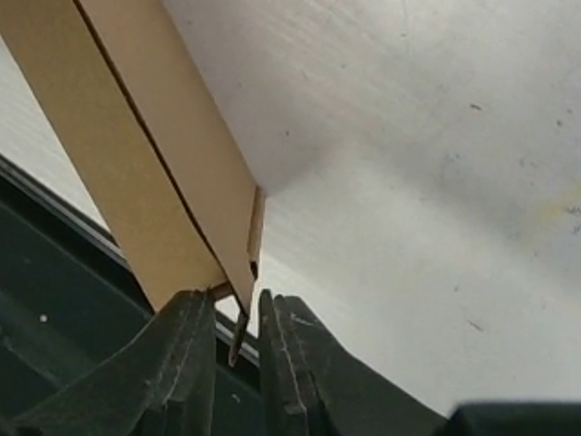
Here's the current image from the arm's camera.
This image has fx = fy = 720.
Along the camera's viewing axis, the point at (x=545, y=115) is 209 millimeters out.
The range offset of the point at (x=500, y=124) beyond the point at (x=164, y=429) is 139 millimeters.
Relative to the camera, the point at (x=89, y=17) sits at a depth of 147 millimeters.
